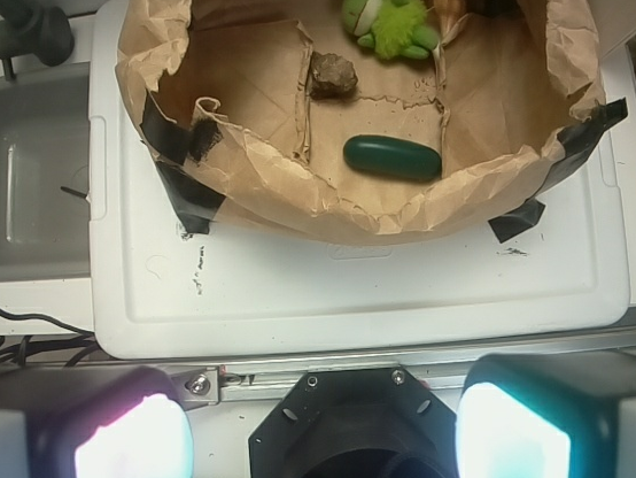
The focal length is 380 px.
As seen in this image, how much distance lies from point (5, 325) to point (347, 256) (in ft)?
0.958

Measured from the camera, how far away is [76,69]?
310 mm

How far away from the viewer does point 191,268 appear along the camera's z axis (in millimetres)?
288

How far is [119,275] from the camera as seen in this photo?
0.287 meters

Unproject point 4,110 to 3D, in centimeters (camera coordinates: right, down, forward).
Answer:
(-27.9, -11.5, 31.2)

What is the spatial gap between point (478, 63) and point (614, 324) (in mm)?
224

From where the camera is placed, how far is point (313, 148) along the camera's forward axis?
29.5 cm

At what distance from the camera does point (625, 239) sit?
282 mm

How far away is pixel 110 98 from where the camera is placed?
0.300 metres

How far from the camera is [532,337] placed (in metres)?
0.279

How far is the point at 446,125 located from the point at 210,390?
267mm

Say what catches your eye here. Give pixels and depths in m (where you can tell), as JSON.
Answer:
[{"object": "rock", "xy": [332, 77], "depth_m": 0.288}, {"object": "paper-lined bin", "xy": [155, 61]}, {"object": "green capsule", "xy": [392, 157], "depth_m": 0.278}]

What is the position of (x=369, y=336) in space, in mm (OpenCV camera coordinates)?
(38, 72, 279)

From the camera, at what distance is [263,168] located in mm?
164

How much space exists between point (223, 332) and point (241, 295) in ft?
0.102
